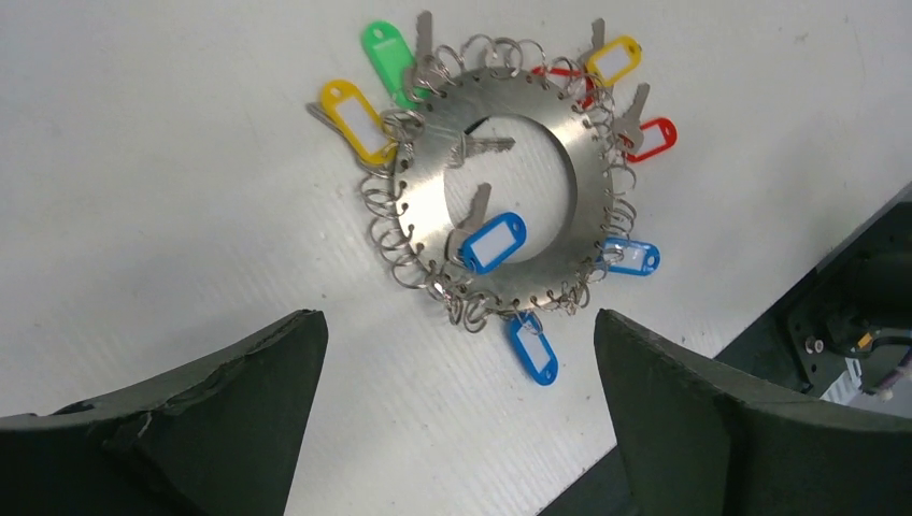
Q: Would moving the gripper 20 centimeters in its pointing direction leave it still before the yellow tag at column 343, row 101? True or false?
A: false
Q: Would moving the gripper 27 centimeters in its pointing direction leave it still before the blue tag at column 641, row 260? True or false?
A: false
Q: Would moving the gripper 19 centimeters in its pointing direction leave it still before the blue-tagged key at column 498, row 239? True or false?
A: false
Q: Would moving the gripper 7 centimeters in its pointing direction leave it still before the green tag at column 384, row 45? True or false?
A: true
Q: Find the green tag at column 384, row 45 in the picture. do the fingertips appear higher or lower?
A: The fingertips are lower in the picture.
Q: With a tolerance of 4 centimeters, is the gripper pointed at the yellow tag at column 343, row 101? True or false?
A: false
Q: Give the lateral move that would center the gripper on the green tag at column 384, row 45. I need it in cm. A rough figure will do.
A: Estimate: 4 centimeters left.
